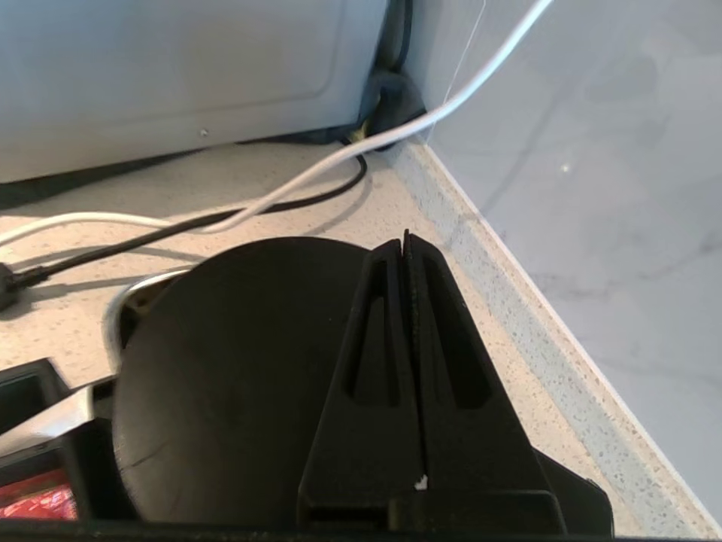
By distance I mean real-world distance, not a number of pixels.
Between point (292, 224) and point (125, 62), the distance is 16.8 cm.
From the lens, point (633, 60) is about 27.0 cm away.
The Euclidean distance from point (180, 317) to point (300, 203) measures 28.8 cm.
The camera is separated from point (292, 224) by 41.3 cm.
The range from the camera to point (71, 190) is 36.9 cm.
